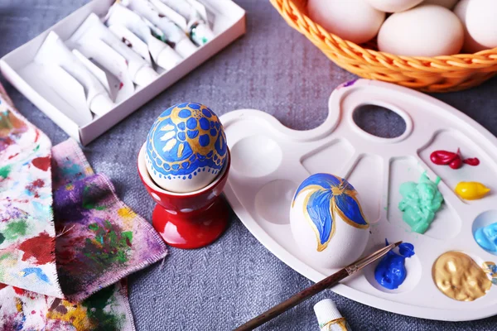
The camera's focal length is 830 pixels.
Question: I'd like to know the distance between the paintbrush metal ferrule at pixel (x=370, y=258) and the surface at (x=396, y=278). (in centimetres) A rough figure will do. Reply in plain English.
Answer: Around 2cm, point to point.

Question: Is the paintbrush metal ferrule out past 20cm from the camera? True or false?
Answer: True

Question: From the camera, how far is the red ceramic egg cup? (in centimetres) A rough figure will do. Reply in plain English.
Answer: It's roughly 47cm from the lens.

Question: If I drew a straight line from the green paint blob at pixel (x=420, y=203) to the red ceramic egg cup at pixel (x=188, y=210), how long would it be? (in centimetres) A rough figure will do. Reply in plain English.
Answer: Looks like 14cm.

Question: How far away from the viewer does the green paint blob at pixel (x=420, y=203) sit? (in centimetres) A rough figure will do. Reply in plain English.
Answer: About 50cm from the camera.

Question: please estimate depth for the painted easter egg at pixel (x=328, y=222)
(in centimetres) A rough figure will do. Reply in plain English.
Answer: Around 45cm.

